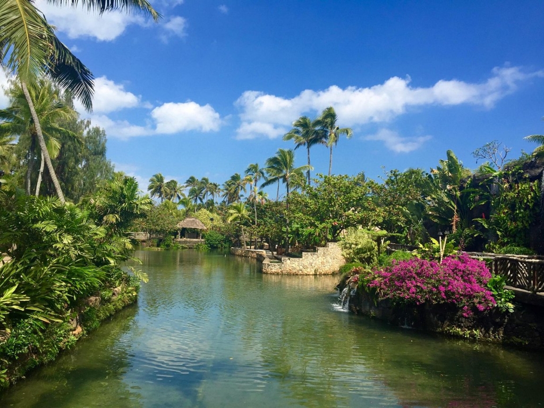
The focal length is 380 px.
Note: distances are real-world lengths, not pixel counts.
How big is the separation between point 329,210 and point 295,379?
72.0 feet

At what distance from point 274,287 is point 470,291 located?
13199 mm

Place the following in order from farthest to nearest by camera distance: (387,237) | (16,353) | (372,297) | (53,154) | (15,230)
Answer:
(387,237)
(53,154)
(372,297)
(15,230)
(16,353)

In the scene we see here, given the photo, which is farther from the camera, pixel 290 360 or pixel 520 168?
pixel 520 168

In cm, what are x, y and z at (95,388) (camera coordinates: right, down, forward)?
(-373, 390, 797)

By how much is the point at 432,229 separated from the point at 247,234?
29082 mm

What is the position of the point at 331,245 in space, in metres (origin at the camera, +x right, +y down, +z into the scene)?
(4.73, 3.30, 29.83)

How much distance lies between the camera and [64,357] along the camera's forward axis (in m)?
9.70

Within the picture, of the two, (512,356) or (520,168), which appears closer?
(512,356)

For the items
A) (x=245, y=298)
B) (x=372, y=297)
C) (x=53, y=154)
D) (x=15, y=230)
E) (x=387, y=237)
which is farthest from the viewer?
(x=387, y=237)

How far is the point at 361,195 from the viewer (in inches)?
1182

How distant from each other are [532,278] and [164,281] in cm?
1974

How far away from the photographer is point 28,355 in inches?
323

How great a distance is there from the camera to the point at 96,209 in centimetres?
1555

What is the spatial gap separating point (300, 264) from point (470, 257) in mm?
17355

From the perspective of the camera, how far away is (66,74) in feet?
50.6

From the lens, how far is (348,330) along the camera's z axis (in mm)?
13062

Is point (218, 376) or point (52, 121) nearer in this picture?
point (218, 376)

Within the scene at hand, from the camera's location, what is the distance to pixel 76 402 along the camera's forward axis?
23.9ft

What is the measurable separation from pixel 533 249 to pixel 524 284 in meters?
7.23

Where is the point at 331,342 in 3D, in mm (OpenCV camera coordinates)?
(1838, 4272, 11602)

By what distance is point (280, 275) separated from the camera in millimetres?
28609

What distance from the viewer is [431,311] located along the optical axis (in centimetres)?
1259
